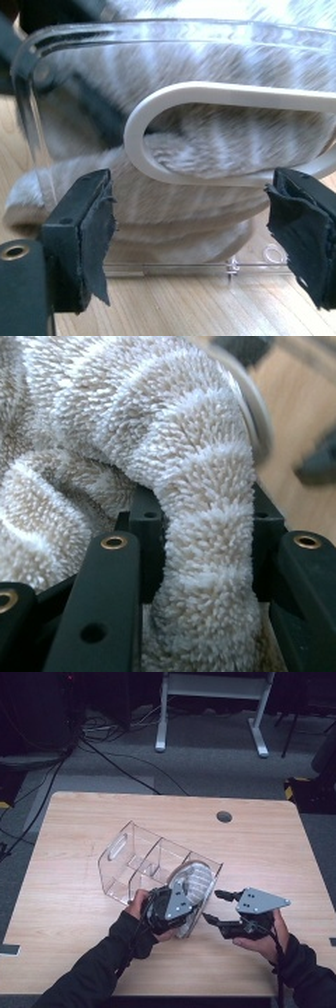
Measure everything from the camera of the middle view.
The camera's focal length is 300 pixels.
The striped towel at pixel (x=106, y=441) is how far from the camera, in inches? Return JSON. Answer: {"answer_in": 3.6}
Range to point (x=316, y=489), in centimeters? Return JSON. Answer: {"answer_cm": 20.3}
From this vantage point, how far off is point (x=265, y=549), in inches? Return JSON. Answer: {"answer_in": 3.3}
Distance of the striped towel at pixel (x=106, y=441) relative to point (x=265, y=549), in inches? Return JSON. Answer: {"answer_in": 2.2}
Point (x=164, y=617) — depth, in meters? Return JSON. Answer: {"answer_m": 0.080}
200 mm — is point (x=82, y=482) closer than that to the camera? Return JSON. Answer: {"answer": true}
